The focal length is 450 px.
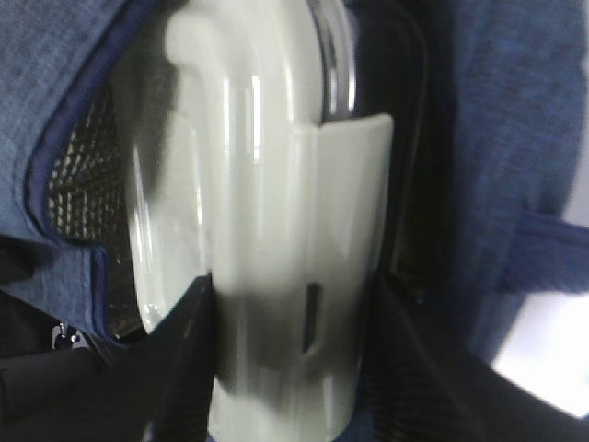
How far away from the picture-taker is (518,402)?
69mm

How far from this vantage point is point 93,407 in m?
0.07

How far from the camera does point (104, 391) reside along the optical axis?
7.1 cm

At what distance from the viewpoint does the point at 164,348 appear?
0.08 m

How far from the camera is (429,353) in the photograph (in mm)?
83

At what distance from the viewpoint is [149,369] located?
7.8 centimetres

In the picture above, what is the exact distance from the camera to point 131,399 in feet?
0.23

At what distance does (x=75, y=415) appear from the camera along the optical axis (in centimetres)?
6.5
